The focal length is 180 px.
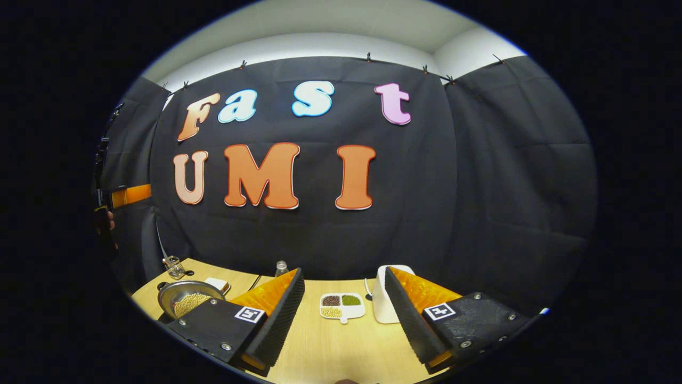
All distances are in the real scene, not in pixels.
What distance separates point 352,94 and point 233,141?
1.943ft

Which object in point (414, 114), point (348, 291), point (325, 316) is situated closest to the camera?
point (325, 316)

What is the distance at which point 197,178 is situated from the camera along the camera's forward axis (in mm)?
616

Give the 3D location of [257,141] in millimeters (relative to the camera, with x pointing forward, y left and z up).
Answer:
(640, 366, 267)

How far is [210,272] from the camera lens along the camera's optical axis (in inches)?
22.64

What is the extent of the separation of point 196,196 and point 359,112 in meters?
0.911

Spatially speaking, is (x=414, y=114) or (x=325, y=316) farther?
(x=414, y=114)

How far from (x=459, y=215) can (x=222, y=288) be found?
3.772ft

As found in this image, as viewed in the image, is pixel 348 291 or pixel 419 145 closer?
pixel 348 291

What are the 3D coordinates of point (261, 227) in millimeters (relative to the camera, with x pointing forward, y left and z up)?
(677, 351, -157)

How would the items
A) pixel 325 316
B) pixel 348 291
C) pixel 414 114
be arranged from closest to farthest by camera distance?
pixel 325 316 → pixel 348 291 → pixel 414 114

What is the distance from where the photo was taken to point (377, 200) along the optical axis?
0.706 metres

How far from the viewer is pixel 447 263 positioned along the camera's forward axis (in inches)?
28.68

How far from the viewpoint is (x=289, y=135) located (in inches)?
25.58

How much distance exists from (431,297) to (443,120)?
3.128 feet

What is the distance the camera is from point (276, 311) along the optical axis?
0.080 m

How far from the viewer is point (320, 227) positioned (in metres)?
0.698

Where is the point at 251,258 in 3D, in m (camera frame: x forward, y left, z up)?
(0.692, 0.434, -0.343)

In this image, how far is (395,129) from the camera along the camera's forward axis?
68.6cm

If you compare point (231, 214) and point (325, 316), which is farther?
point (231, 214)

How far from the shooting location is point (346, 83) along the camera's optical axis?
0.646 m

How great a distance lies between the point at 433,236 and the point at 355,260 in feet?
1.366

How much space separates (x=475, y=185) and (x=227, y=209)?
116.9cm
